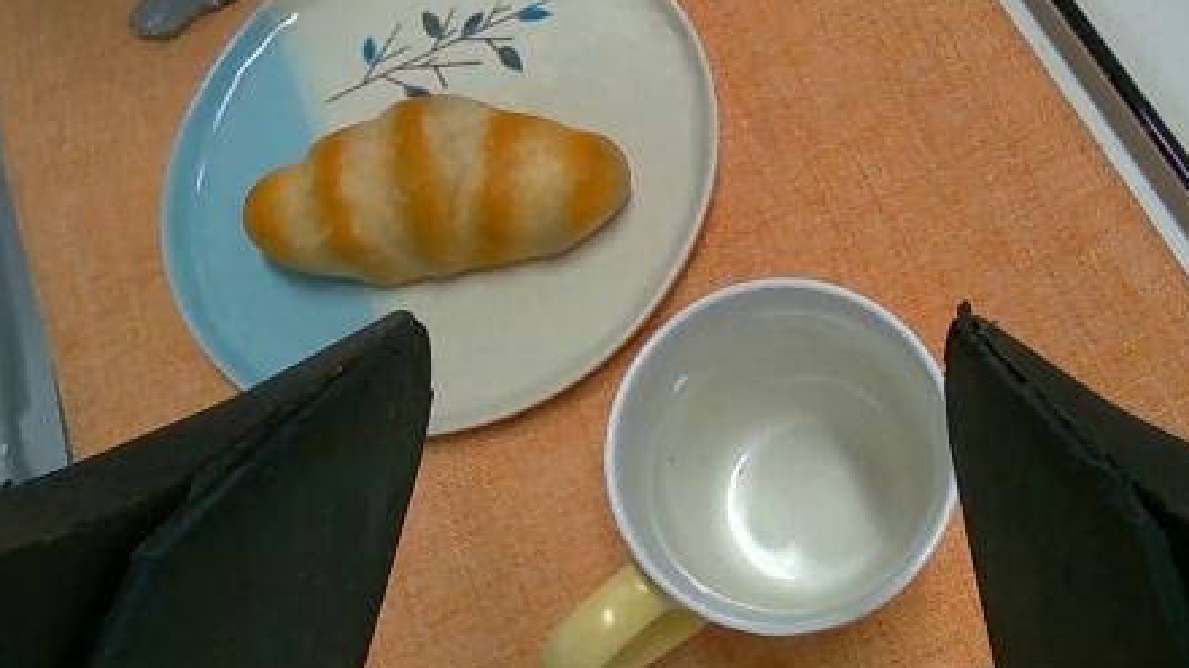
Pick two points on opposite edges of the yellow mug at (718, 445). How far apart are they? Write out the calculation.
True size ~ 7.4 cm
Opposite edges: (679, 312), (775, 635)
Size in the image = sqrt((775 - 679)**2 + (635 - 312)**2) = 337 px
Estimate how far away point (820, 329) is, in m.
0.26
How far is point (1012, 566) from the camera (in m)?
0.12
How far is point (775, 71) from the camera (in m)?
0.39
